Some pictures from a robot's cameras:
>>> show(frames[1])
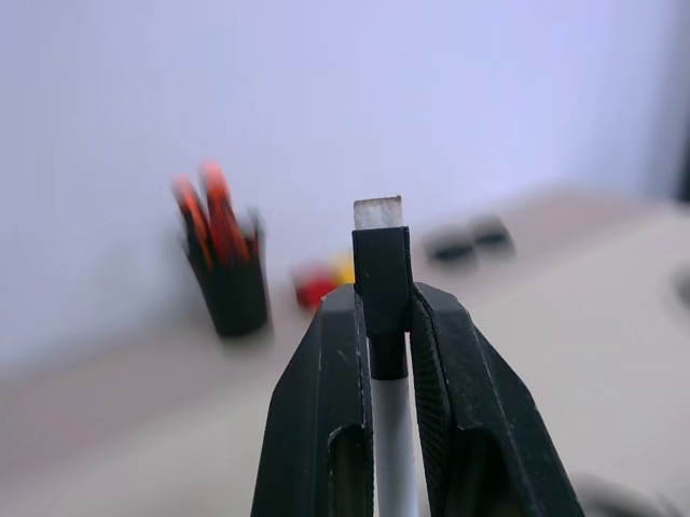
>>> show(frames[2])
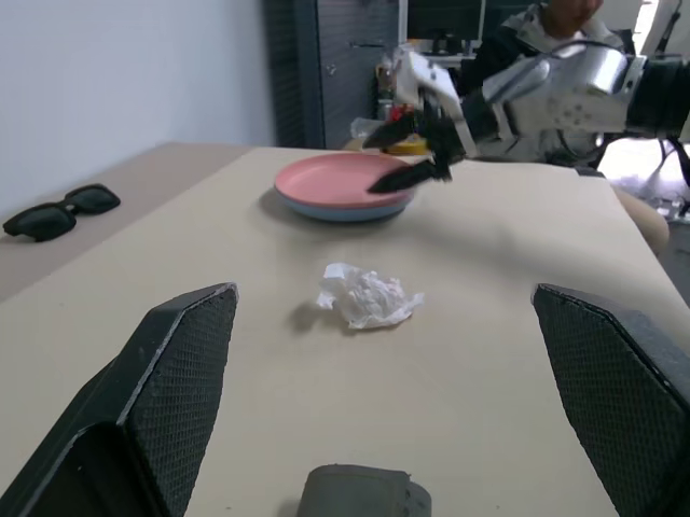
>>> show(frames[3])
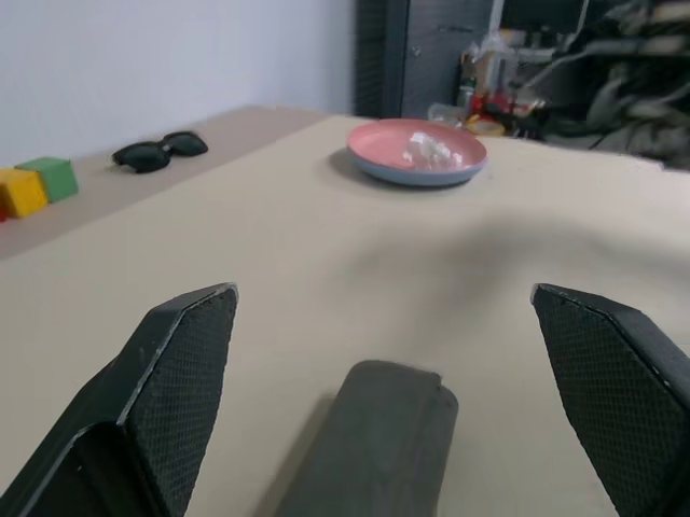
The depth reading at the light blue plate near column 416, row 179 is 20.3 inches.
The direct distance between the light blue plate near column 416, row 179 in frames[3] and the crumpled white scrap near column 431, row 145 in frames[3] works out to 5.7 inches.
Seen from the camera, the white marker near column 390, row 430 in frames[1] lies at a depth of 4.1 inches.
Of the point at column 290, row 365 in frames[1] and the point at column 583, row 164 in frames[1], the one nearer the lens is the point at column 290, row 365 in frames[1].
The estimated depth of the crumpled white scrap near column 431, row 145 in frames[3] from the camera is 24.9 inches.
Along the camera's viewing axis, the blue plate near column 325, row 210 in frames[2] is 19.2 inches out.
